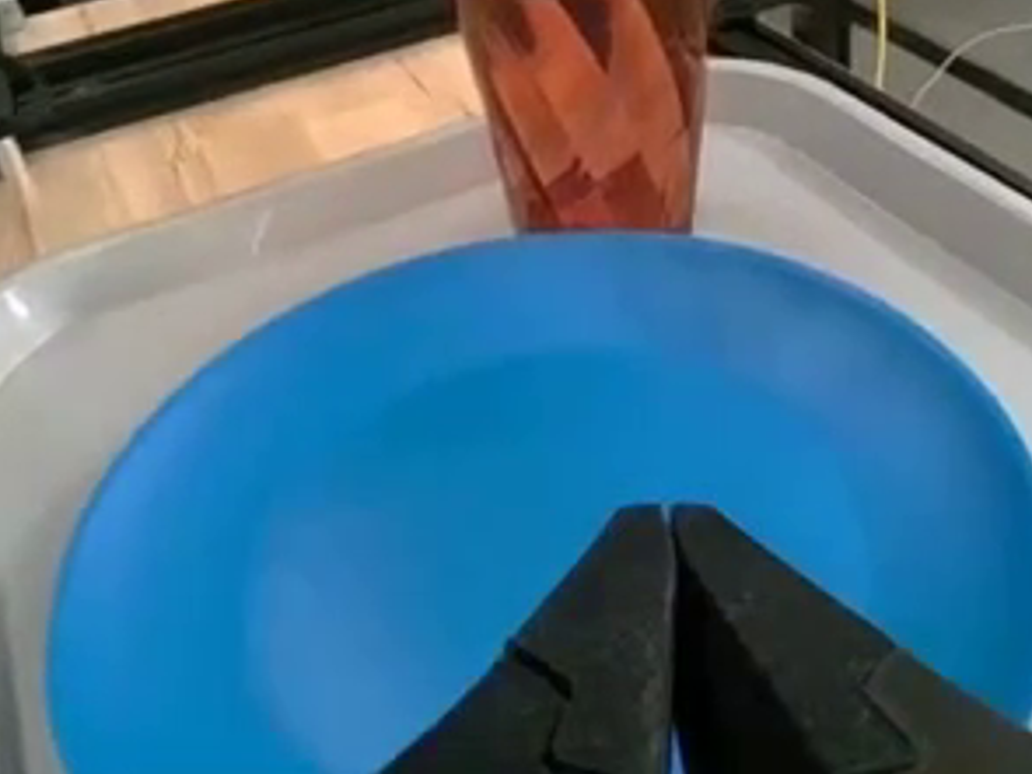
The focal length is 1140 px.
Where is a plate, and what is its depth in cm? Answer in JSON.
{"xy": [365, 488], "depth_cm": 31.8}
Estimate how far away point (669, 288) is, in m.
0.351
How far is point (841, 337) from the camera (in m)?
0.328
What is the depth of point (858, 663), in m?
0.072
